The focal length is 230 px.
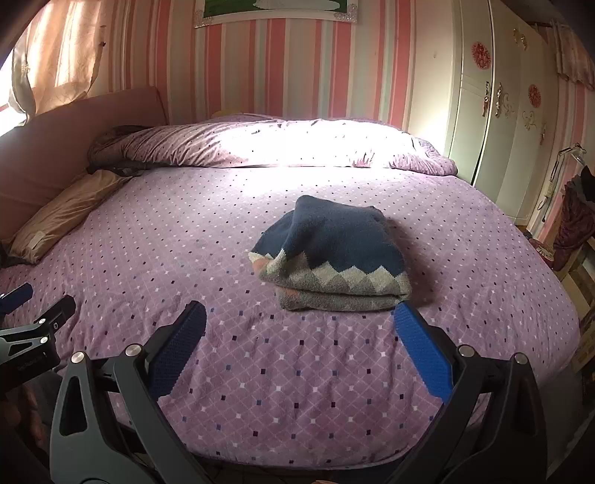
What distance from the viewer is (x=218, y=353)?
0.308 metres

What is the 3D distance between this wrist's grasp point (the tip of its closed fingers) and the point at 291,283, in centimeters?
22.8

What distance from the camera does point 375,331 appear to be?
0.340 metres

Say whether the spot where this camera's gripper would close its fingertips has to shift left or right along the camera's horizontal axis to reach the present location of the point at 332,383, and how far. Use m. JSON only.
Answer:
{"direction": "right", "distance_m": 0.049}

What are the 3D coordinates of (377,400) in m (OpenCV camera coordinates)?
(0.115, 0.233, 0.256)

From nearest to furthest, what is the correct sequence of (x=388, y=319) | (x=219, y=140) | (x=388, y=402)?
(x=388, y=402) < (x=388, y=319) < (x=219, y=140)

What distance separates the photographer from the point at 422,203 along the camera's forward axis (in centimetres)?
74.8

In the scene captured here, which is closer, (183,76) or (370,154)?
(370,154)

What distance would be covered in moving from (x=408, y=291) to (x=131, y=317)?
1.614ft

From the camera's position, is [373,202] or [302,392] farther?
[373,202]

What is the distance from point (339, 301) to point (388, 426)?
22.1cm

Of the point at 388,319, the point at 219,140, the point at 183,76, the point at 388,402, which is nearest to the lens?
the point at 388,402

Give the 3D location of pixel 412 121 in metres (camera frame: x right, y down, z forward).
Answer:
(0.993, -1.008, 1.617)

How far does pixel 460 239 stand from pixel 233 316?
2.129ft

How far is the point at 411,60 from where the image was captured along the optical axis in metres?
1.342

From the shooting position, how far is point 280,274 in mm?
352

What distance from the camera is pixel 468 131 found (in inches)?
45.28

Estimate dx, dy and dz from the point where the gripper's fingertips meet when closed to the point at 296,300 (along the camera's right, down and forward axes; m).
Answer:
(-0.002, 0.064, 0.234)

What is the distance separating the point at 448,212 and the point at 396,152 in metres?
0.463

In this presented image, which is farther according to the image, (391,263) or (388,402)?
(391,263)

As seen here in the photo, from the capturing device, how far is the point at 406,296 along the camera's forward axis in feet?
1.110

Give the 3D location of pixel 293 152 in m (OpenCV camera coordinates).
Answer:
(-0.016, -0.376, 0.967)

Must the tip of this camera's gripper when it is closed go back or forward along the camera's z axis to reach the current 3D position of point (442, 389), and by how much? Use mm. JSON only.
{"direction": "back", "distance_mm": 72}

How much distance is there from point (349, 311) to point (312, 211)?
8.48 inches

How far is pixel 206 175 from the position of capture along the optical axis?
2.948ft

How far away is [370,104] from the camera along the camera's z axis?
1640mm

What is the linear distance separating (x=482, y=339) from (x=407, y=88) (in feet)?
6.607
